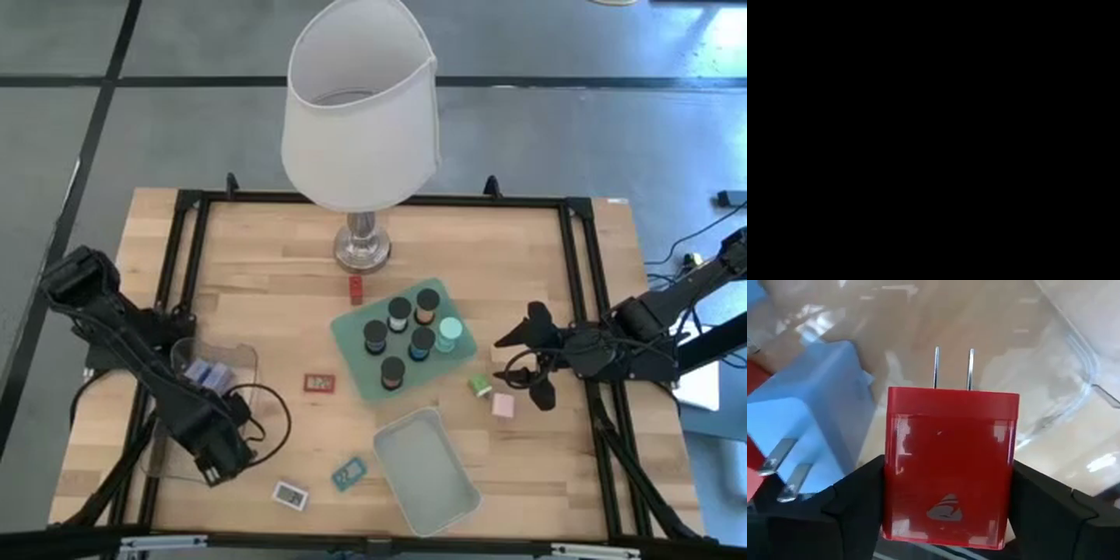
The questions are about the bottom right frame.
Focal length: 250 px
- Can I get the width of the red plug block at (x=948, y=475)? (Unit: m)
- 0.044 m
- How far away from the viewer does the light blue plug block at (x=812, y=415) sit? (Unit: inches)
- 3.3 in
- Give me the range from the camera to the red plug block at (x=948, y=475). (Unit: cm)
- 8.6 cm
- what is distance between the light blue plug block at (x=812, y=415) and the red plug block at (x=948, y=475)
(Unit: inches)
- 2.0 in
